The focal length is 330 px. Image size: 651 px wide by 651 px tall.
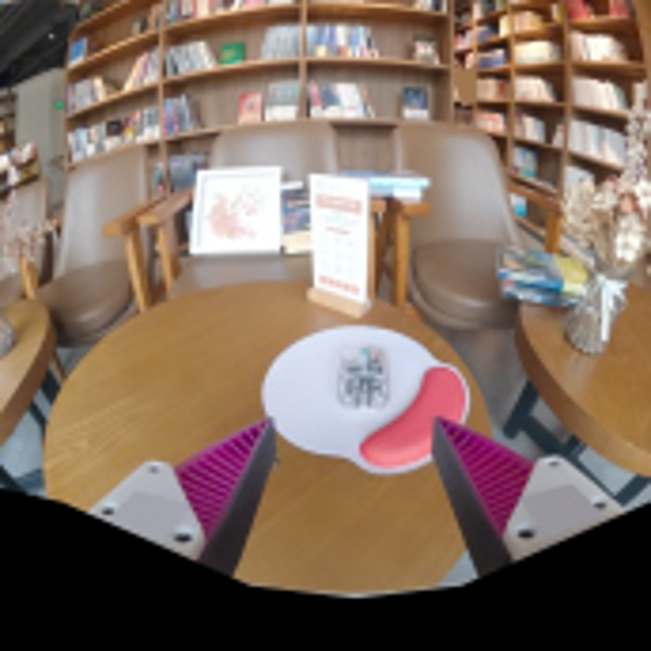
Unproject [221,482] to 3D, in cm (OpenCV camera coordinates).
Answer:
(-3.7, 5.5, 10.3)

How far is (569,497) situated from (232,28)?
8.072 feet

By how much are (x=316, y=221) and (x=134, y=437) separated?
1.366ft

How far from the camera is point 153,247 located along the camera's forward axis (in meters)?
1.029

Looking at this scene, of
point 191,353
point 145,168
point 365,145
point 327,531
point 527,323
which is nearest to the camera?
point 327,531

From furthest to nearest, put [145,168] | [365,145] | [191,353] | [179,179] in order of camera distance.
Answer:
[365,145] → [179,179] → [145,168] → [191,353]

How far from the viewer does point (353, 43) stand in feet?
4.449

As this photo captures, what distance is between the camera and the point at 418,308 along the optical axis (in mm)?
895

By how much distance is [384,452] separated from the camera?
318 mm

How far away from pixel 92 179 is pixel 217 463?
1.391 metres

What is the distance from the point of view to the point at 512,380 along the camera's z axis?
116.9 cm

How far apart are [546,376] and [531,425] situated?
21.76 inches

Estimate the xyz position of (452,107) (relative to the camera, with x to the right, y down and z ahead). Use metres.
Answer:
(0.738, -1.297, 1.562)

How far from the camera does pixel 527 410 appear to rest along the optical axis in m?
0.794

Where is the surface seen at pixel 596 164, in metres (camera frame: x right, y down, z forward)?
(1.974, -1.151, 1.585)

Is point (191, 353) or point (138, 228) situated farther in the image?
point (138, 228)

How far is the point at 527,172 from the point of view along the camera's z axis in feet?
7.805

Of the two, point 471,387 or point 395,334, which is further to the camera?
point 395,334

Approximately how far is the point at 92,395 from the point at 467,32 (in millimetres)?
4444

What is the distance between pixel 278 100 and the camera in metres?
1.567

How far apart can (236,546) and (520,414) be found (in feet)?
3.118

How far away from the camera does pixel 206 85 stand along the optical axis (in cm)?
165.2

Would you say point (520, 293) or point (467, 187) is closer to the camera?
point (520, 293)
